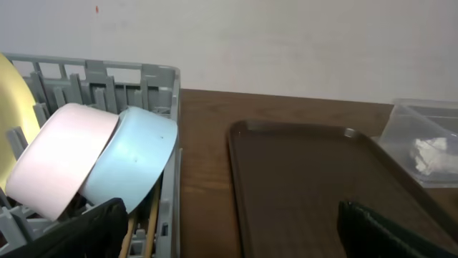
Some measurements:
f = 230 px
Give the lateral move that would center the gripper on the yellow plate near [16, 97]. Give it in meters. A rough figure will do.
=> My estimate is 0.26 meters left.
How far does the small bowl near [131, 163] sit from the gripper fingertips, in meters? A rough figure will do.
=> Looks like 0.13 meters.
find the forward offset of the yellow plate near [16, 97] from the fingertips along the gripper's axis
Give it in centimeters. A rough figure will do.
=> About 20 centimeters.
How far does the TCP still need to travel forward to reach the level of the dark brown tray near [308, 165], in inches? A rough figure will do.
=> Approx. 10 inches.
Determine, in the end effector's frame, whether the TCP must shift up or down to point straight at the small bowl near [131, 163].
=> In the gripper's own frame, pointing straight at the small bowl near [131, 163] requires the gripper to move down.
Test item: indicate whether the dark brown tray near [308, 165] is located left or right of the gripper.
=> Should be right.
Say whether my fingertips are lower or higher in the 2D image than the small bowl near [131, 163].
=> In the 2D image, the fingertips appear lower than the small bowl near [131, 163].
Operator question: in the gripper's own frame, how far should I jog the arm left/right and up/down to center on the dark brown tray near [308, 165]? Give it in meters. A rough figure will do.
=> Move the gripper 0.13 meters right and 0.16 meters down.
